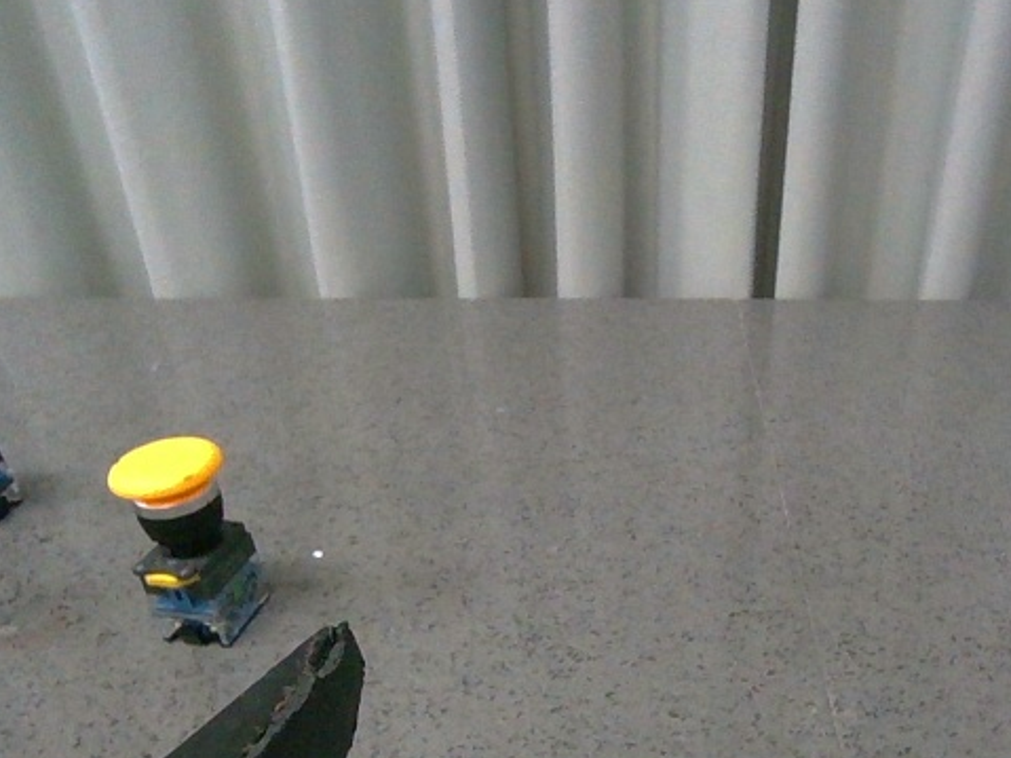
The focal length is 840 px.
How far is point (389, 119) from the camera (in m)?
0.664
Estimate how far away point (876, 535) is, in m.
0.399
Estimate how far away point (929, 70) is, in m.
0.609
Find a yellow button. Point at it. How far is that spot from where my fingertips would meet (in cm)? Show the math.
Where the fingertips would meet: pixel (672, 646), depth ≈ 10.0 cm
Yellow button: pixel (172, 469), depth ≈ 30.2 cm
Forward = object depth - fingertip depth = 30.2 - 10.0 = 20.2 cm
Right of the fingertips ≈ -16.5 cm
Down from the fingertips ≈ -1.8 cm
Total distance = sqrt(forward^2 + right^2 + down^2) = sqrt(20.2^2 + (-16.5)^2 + (-1.8)^2) = 26.1 cm
